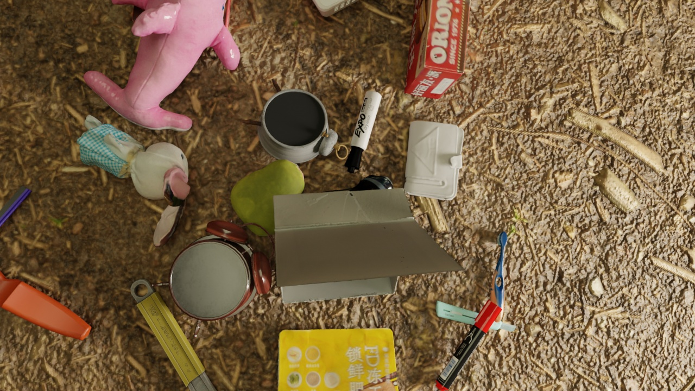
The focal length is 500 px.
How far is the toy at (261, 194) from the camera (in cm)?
69.7
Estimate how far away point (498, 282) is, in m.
0.737
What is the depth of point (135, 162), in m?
0.626
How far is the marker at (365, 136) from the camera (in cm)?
74.1
